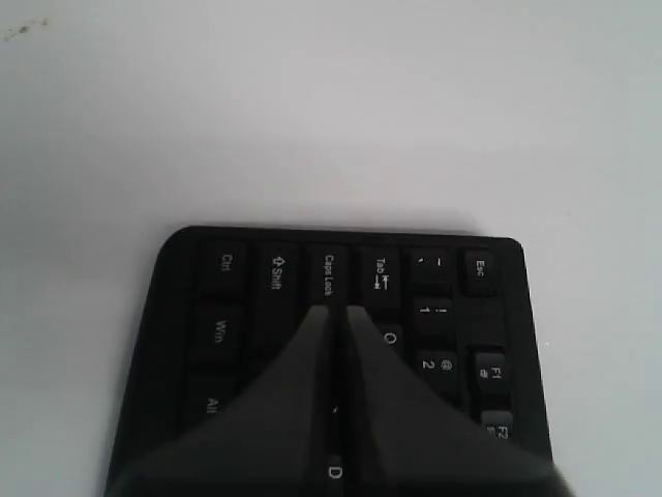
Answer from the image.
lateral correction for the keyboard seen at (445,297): right
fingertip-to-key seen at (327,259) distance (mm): 70
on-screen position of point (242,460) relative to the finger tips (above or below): below
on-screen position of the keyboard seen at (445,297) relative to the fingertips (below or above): above
